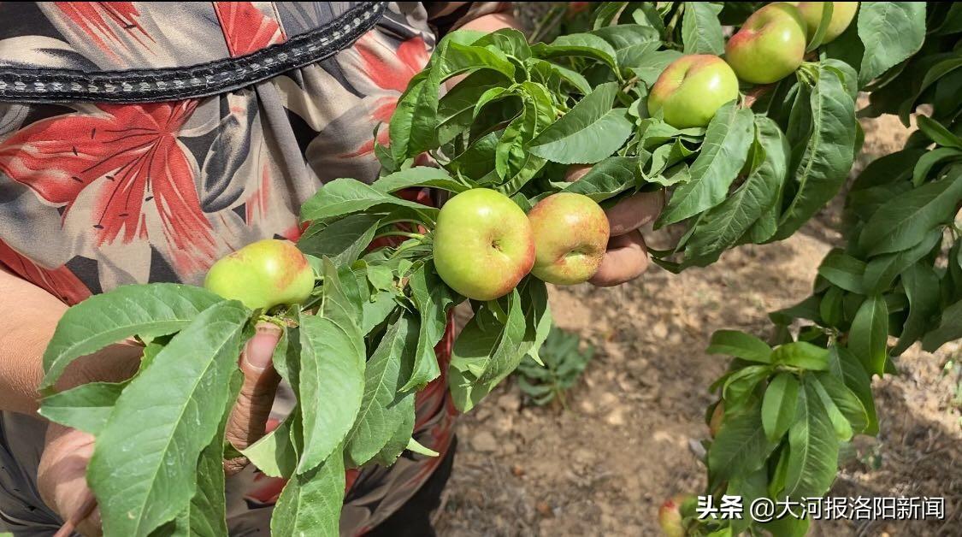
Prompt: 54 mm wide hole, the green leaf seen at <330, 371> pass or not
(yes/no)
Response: Yes

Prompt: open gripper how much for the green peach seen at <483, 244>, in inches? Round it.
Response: 2 in

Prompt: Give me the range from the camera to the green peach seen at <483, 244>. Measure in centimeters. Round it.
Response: 49 cm

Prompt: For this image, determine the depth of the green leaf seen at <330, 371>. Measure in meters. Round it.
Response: 0.43 m

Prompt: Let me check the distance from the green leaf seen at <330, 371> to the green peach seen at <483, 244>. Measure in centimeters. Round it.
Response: 10 cm

